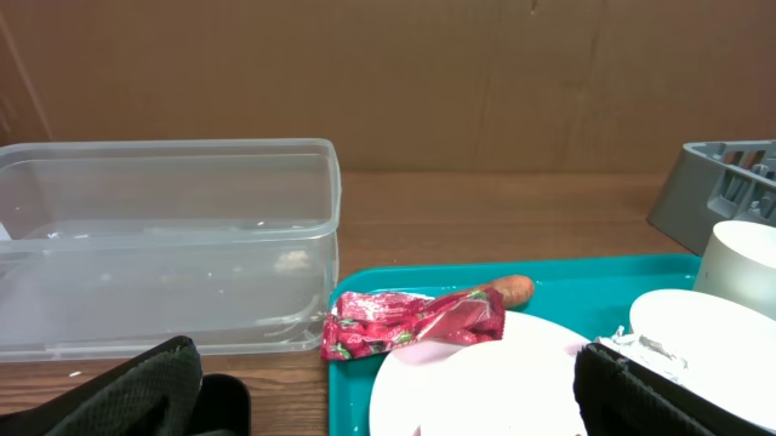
**Question:** So in this frame, is the white plate seen at (414, 362) off to the left or the right of the gripper?
**Answer:** right

**Question:** camera frame: the location of the white plate seen at (414, 362) relative to the red crinkled wrapper seen at (376, 322), as left/right, up/down, forward/back distances? Use centimetres. Positive means right and up and forward.
**Answer:** +2.7, -2.8, -0.2

